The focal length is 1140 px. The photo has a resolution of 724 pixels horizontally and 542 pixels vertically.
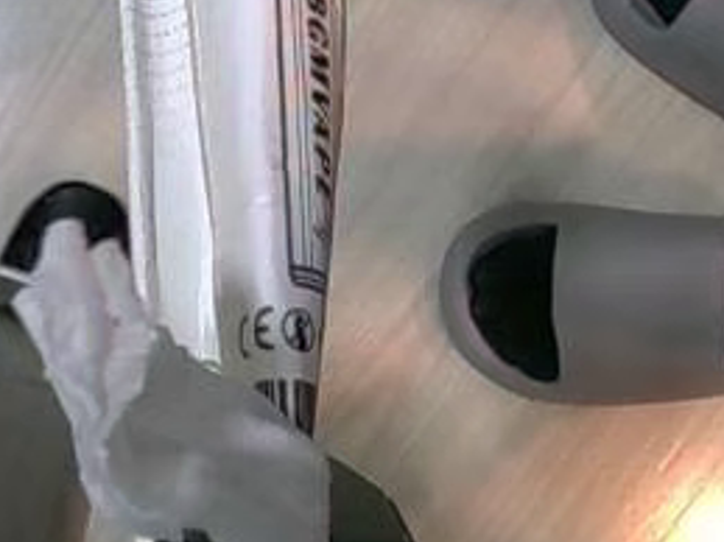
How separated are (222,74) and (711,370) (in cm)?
53.8

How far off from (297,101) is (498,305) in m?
0.50

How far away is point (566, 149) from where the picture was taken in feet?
2.06

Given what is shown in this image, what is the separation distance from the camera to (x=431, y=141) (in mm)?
619

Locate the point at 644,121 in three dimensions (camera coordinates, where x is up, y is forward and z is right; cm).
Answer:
(7.8, 63.4, 14.5)

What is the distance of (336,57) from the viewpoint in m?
0.13

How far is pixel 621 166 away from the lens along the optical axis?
24.94 inches

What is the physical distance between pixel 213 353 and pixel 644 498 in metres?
0.59

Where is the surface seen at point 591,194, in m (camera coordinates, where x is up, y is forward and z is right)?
(0.040, 0.633, 0.119)

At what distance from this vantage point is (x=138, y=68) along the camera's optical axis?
0.13 meters

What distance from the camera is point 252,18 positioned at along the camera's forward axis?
0.400ft

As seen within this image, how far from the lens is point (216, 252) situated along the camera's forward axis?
113 mm

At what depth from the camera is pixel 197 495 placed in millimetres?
73

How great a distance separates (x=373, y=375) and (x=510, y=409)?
0.259 ft

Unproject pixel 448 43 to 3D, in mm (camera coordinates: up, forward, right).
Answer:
(119, 617, 43)

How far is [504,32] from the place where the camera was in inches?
24.47

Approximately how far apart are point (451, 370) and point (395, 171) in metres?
0.11

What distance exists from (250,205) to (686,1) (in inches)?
20.44
